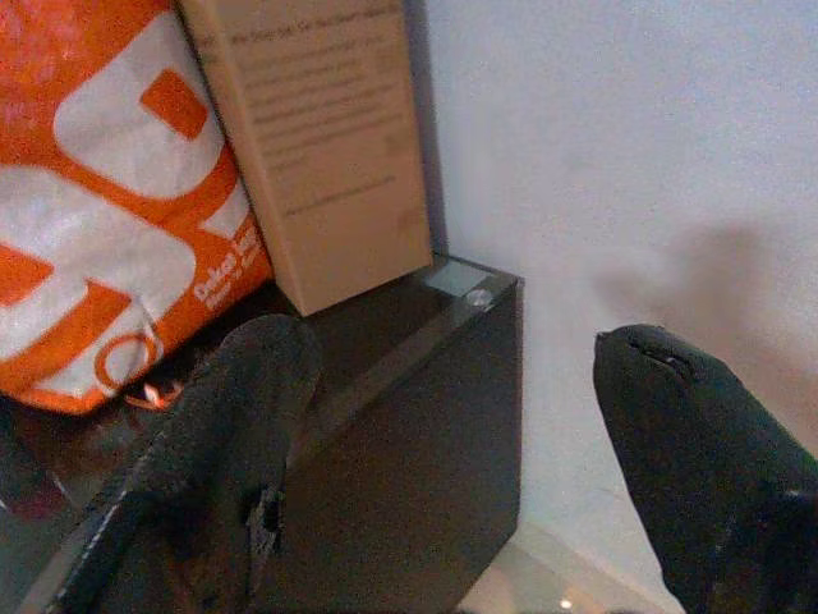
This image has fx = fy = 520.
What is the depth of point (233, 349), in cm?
8.1
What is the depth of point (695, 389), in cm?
7.3
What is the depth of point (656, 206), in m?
0.463
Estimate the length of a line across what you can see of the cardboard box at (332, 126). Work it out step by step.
True size ≈ 17.8 cm
Edge pixels: (238, 159), (412, 99)
Size in the image = √((412 - 238)² + (159 - 99)²) = 184 px
